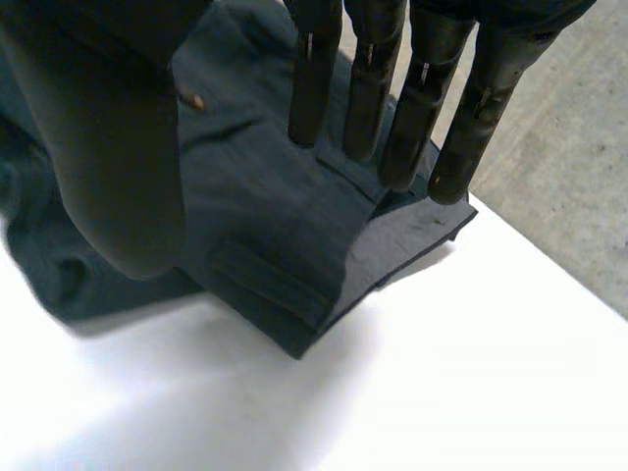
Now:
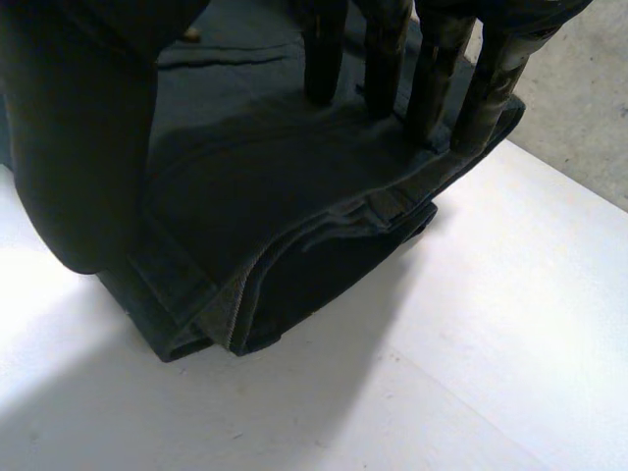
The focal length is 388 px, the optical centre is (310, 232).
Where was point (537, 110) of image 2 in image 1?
out of view
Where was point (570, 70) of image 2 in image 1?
out of view
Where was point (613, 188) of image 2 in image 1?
out of view
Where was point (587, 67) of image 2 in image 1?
out of view
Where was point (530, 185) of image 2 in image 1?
out of view
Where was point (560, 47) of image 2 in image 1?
out of view
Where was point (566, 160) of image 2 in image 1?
out of view
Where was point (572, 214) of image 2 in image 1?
out of view
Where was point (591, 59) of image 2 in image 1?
out of view
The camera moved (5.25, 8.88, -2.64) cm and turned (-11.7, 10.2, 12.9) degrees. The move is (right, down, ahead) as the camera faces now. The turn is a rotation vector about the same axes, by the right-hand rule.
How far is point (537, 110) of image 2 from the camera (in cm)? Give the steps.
Same point in image 1: out of view, so can't triangulate
Depth ≈ 56.2 cm
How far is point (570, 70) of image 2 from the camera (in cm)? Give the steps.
Same point in image 1: out of view, so can't triangulate
Depth ≈ 52.5 cm
